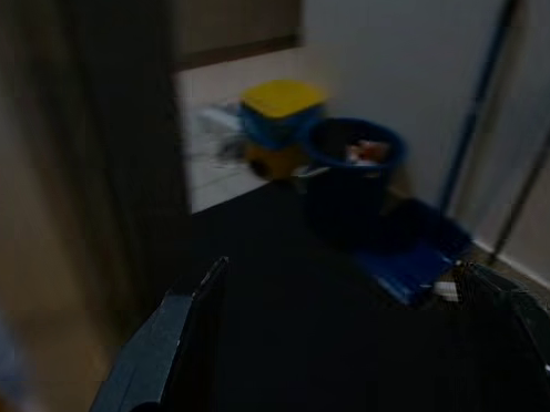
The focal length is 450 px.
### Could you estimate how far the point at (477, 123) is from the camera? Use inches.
43.2 in

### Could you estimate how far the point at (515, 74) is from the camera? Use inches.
38.6 in

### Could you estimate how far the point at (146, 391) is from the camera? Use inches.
2.7 in

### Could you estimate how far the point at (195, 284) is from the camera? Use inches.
3.6 in

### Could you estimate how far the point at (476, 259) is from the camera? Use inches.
48.6 in

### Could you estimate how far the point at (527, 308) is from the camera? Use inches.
3.2 in

